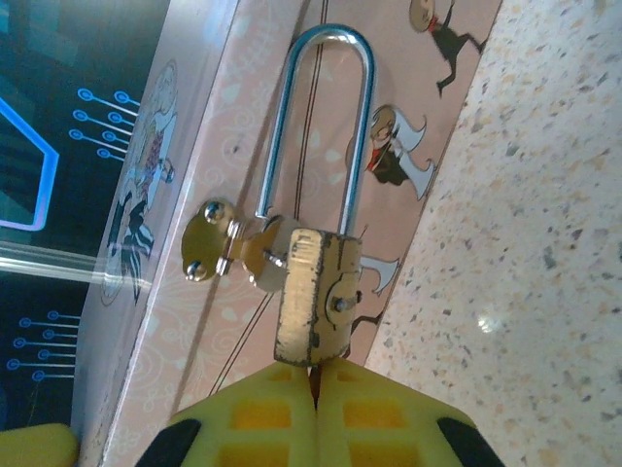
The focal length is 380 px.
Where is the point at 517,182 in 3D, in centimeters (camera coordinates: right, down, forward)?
(6.2, -1.7, 11.4)

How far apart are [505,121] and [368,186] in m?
0.049

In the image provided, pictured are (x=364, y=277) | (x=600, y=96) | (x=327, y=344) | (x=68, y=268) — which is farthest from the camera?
(x=68, y=268)

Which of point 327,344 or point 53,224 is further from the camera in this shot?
point 53,224

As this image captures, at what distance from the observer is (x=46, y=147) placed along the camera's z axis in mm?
539

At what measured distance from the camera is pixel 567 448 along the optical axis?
89 mm

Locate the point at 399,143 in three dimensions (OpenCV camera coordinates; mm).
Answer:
(29, -31, 125)

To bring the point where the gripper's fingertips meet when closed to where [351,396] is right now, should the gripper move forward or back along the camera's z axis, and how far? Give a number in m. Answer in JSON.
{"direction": "back", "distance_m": 0.021}

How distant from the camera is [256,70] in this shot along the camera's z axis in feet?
0.311

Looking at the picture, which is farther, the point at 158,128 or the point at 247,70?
the point at 158,128

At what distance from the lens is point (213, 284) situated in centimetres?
10.5

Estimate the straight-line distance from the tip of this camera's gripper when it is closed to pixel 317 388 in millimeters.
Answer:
17

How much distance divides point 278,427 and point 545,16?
140 millimetres

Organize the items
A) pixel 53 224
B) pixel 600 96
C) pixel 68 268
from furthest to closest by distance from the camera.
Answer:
pixel 68 268 > pixel 53 224 > pixel 600 96

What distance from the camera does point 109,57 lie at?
445 millimetres

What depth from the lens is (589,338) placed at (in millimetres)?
90

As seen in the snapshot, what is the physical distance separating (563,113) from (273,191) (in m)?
0.085

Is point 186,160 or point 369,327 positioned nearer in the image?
point 186,160

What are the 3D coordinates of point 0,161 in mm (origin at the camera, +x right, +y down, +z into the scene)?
(-456, -110, 550)

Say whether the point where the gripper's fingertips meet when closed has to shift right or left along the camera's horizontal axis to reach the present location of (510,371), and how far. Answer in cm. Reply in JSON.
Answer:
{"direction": "right", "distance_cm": 5.3}

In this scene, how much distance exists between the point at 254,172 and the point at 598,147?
9.0cm

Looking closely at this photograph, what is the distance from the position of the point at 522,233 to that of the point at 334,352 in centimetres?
6.7

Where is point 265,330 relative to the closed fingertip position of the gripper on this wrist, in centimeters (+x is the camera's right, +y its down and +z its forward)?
(-1.6, -0.6, 2.5)

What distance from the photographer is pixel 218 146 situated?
95 millimetres

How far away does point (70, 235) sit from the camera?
2.332 feet

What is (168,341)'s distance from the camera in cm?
10.3

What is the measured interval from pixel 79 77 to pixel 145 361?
487mm
